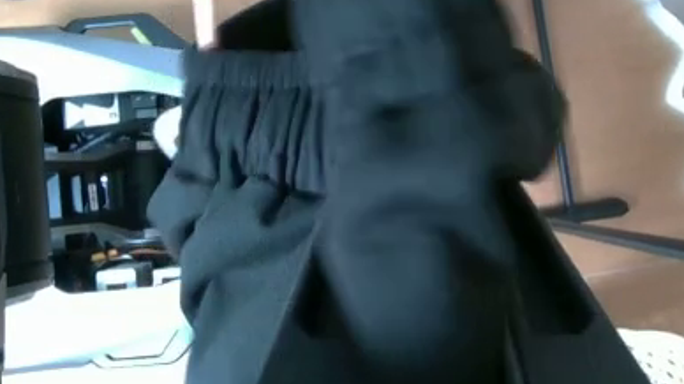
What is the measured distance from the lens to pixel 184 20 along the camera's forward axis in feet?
3.982

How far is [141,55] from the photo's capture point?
987 mm

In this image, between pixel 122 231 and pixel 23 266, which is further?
pixel 122 231

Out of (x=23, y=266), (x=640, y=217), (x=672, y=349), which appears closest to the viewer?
(x=23, y=266)

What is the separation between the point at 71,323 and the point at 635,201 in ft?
3.708

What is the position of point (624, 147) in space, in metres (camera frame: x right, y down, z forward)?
(0.618, -0.098, 1.182)

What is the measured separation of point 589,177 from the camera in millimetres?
1187

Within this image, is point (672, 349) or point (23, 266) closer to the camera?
point (23, 266)

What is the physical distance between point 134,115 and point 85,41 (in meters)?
0.155

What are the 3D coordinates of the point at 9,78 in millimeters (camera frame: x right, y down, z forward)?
(-248, -85, 434)

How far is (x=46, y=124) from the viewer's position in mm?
1010

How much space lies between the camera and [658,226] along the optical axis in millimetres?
1179

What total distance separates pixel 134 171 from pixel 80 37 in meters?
0.252

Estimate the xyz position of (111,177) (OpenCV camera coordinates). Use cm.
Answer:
(-38.7, -2.6, 97.8)

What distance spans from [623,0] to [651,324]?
71.5 cm

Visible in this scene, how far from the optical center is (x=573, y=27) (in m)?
1.184

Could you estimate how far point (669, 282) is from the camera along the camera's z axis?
3.902ft

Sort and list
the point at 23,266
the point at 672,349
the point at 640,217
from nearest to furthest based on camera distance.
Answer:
the point at 23,266, the point at 672,349, the point at 640,217

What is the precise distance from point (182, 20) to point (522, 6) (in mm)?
730

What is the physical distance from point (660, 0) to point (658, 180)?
15.57 inches

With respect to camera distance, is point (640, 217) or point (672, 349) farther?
point (640, 217)

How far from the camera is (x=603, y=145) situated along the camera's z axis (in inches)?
46.64

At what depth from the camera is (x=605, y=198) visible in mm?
1186
